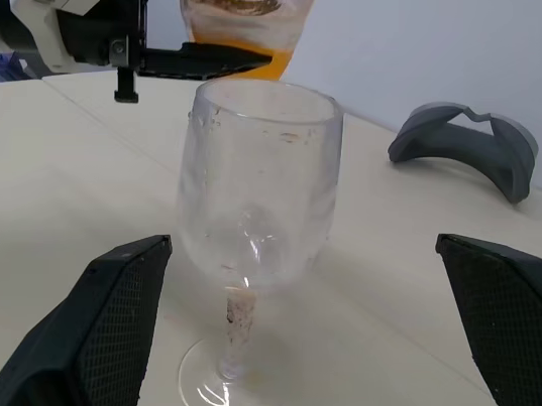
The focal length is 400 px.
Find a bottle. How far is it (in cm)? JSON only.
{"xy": [250, 8], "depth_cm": 19.2}
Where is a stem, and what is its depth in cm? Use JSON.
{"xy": [241, 300], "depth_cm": 19.6}
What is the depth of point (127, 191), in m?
0.40
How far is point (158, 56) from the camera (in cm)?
19.7
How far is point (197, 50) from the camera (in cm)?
20.2
